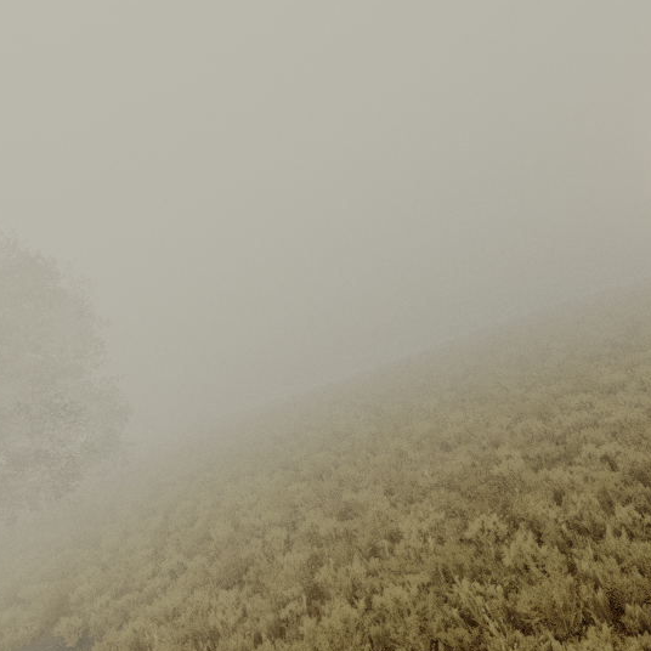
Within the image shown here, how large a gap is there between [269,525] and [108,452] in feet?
72.9

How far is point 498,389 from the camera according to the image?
15.9 meters

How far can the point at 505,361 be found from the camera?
2288 cm

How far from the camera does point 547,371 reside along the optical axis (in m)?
16.2

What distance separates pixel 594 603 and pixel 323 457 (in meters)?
10.9

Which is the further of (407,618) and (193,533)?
(193,533)

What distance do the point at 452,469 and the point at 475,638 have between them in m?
4.72

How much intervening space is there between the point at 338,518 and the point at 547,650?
5.52m

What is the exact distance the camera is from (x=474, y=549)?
634 cm

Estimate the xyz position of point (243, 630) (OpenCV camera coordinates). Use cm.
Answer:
(-130, 479, 616)

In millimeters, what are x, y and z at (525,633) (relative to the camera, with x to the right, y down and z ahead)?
(2377, 3688, 4817)

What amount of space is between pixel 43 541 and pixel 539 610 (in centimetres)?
1882

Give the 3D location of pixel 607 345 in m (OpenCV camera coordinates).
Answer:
(11.80, 0.86, 16.72)

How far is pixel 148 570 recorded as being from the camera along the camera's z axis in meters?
9.45

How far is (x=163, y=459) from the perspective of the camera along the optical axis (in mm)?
30113

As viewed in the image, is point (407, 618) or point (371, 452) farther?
point (371, 452)

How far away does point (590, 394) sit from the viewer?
11.0 m

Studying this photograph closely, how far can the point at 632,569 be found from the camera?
4984 mm

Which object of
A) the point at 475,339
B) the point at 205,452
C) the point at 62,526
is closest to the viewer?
the point at 62,526

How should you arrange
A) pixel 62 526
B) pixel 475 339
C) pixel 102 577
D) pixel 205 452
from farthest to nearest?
pixel 475 339 → pixel 205 452 → pixel 62 526 → pixel 102 577

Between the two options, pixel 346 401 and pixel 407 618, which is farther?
pixel 346 401

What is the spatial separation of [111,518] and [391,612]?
14.8 metres
